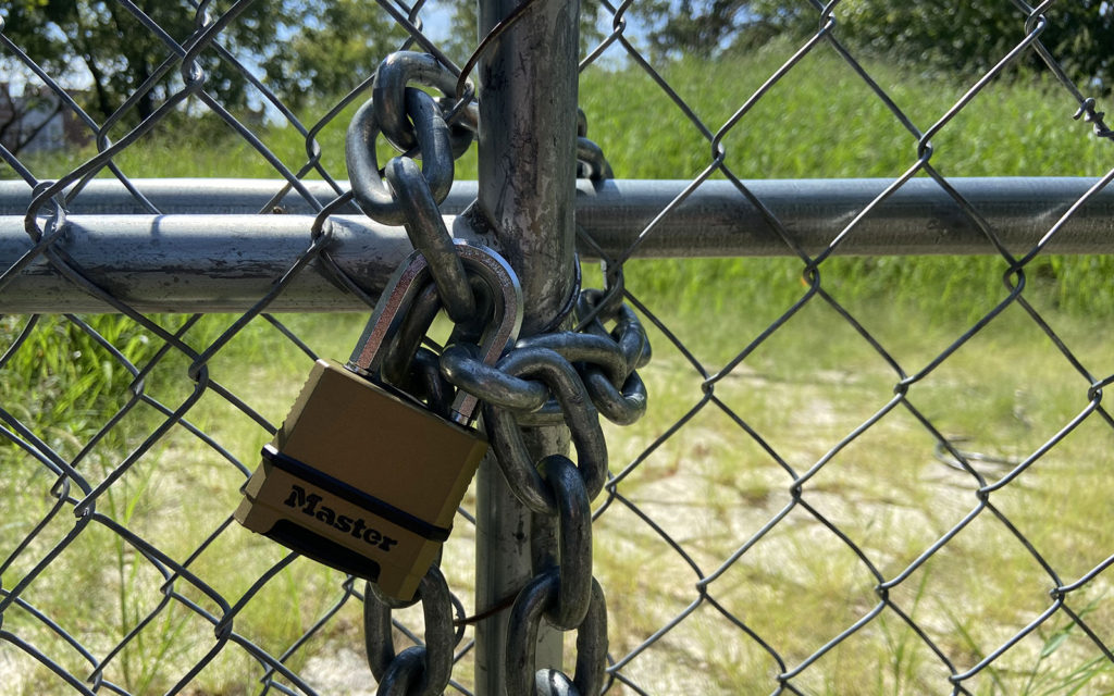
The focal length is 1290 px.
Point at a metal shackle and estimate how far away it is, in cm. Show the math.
Position in the image: (410, 290)
Endpoints: (348, 362), (519, 286)
Span in the image = sqrt((519 - 348)^2 + (362 - 286)^2) = 187 px
Actual span ≈ 4.8 cm
Depth = focal length * actual span / span in the image = 1290 * 4.8 / 187 = 33.1 cm
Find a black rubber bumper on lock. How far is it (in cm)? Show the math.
Position in the image: (356, 496)
Endpoints: (264, 451), (447, 538)
Span in the image = sqrt((447 - 264)^2 + (538 - 451)^2) = 203 px
Actual span ≈ 5.0 cm
Depth = focal length * actual span / span in the image = 1290 * 5.0 / 203 = 31.8 cm
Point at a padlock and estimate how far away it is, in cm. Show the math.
Position in the image: (379, 448)
Endpoints: (316, 558), (485, 250)
Span in the image = sqrt((485 - 316)^2 + (558 - 250)^2) = 351 px
Actual span ≈ 8.8 cm
Depth = focal length * actual span / span in the image = 1290 * 8.8 / 351 = 32.3 cm
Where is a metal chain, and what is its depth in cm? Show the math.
Position in the image: (502, 389)
Endpoints: (430, 56), (555, 693)
Span in the image = sqrt((555 - 430)^2 + (693 - 56)^2) = 649 px
Actual span ≈ 16.7 cm
Depth = focal length * actual span / span in the image = 1290 * 16.7 / 649 = 33.2 cm
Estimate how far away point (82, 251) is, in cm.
38.3
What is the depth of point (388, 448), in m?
0.321
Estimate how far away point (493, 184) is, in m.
0.362
